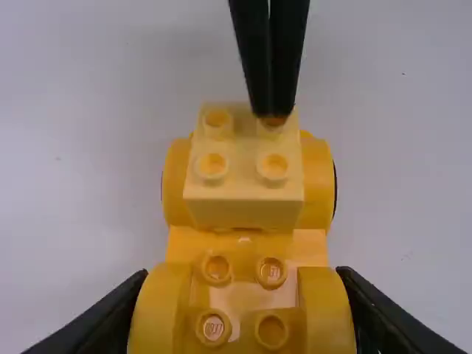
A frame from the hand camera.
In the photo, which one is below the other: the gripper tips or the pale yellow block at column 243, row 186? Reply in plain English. In the photo, the gripper tips are below the pale yellow block at column 243, row 186.
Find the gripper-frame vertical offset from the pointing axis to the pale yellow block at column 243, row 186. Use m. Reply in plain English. From the hand camera's perspective, the pale yellow block at column 243, row 186 is offset from the gripper centerline by 0.036m up.
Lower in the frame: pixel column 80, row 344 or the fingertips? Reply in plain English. Pixel column 80, row 344 is lower in the frame.
